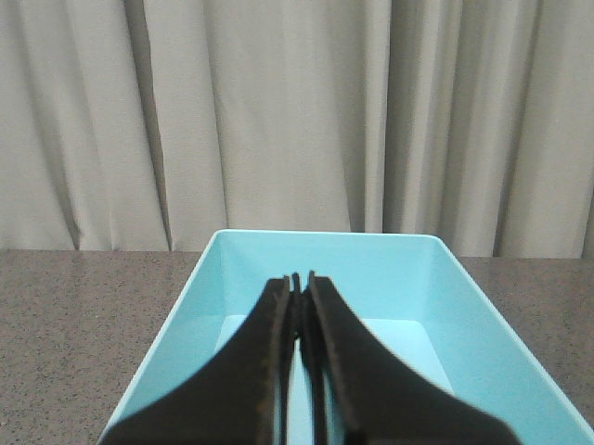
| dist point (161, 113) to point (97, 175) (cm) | 14 |
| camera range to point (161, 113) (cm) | 62 |
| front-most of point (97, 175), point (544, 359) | point (544, 359) |
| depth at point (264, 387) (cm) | 7 |
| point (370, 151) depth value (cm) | 65 |
